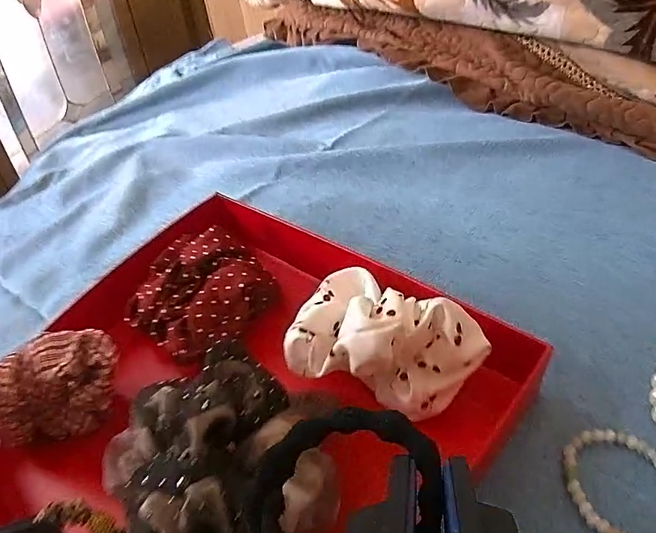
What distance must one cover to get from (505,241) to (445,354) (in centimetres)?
13.5

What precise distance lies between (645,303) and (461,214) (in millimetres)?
135

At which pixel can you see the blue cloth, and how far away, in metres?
[429, 190], 0.328 metres

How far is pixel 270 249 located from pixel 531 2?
1.004ft

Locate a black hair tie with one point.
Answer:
[348, 423]

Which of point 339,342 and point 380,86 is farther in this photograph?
point 380,86

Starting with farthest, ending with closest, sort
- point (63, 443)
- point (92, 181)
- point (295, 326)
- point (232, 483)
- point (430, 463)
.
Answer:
point (92, 181) > point (63, 443) > point (295, 326) > point (232, 483) > point (430, 463)

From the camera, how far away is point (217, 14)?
3.530 feet

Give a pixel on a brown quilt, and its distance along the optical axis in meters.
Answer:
(579, 78), 0.357 meters

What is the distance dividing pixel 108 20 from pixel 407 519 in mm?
1173

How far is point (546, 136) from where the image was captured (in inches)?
14.59

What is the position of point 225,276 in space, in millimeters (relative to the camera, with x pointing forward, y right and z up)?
(245, -55, -4)

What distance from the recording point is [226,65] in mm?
571

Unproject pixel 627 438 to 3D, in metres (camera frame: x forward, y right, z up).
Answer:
(0.162, 0.131, -0.073)

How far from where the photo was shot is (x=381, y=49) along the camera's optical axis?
0.49 meters

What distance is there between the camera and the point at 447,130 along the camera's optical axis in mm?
396

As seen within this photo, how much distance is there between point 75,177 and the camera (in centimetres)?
46.8

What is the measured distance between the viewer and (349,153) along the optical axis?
1.229ft

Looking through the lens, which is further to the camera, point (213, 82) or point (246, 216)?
point (213, 82)

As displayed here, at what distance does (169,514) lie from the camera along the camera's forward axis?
5.32 inches
